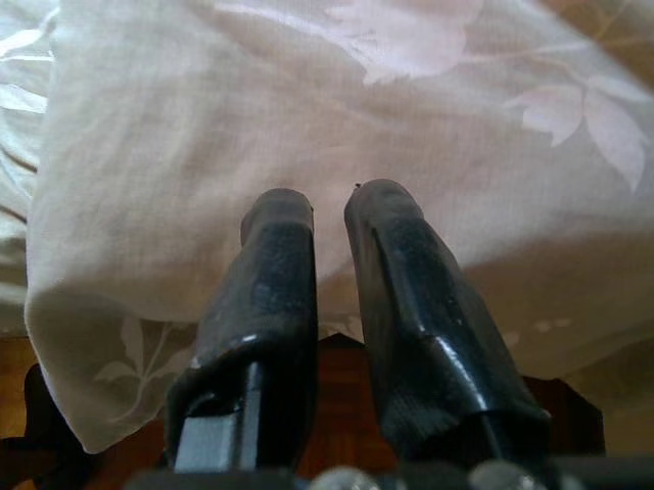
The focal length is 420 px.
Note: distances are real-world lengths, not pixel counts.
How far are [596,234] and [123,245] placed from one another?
6.80 inches

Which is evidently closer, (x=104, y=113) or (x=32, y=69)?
(x=104, y=113)

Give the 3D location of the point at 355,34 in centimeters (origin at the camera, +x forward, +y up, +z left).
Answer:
(15.9, 8.1, -1.2)

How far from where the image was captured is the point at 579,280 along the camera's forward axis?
153 millimetres

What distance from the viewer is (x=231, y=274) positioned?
67 mm

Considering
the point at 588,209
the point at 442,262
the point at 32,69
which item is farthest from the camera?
the point at 32,69

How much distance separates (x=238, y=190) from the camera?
155mm

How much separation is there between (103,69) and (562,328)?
218mm

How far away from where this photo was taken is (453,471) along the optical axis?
0.178 feet

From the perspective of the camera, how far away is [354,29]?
16.0 centimetres

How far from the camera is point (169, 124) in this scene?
0.160m

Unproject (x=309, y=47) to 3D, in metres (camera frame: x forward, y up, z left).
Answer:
(0.160, 0.076, 0.006)

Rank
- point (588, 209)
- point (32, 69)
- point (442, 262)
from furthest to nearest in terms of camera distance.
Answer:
point (32, 69) > point (588, 209) > point (442, 262)

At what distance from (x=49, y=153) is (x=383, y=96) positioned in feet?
0.452

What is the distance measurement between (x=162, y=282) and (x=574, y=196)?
0.506 feet

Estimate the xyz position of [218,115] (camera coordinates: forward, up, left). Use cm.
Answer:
(15.9, 4.9, 4.1)

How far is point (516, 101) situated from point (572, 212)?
4.5 cm

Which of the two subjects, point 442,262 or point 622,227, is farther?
point 622,227

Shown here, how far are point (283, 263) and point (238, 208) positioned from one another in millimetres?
95

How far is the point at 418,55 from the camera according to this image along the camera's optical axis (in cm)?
15.6

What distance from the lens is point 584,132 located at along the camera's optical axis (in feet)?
0.473

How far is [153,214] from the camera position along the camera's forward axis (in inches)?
6.11
